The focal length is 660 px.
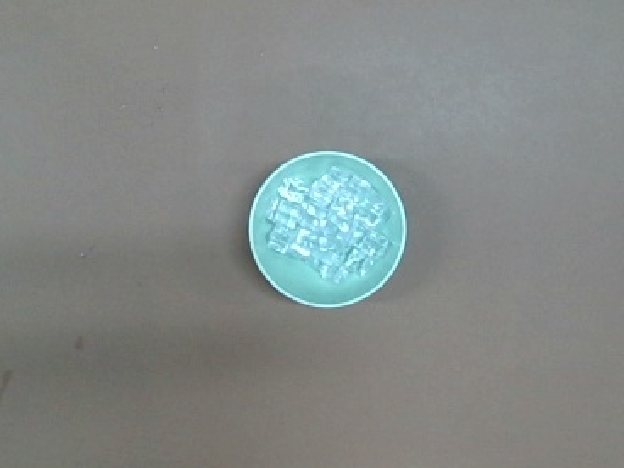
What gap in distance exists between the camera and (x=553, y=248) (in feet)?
2.013

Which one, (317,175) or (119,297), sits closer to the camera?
(317,175)

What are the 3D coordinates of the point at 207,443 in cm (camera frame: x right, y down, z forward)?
(-10.2, 20.6, 64.2)

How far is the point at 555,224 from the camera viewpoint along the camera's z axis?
611 mm

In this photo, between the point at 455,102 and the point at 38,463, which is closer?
the point at 455,102

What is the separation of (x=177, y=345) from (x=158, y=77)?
0.816 feet

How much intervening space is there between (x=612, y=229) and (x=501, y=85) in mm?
174

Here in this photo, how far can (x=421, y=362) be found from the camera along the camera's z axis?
2.063 feet

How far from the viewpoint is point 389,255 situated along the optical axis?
0.578 metres

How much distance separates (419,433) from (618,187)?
0.997ft

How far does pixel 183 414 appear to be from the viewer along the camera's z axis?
63.8 cm

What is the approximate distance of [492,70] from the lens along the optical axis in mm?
595

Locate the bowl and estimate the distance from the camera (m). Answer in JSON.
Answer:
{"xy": [267, 261], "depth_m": 0.579}

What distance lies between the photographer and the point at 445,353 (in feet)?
2.058

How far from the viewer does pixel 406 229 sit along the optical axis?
563 mm

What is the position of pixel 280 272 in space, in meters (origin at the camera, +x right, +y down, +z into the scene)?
(-0.027, 0.034, 0.585)

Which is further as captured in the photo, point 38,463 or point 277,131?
point 38,463

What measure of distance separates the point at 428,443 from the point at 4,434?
0.415m
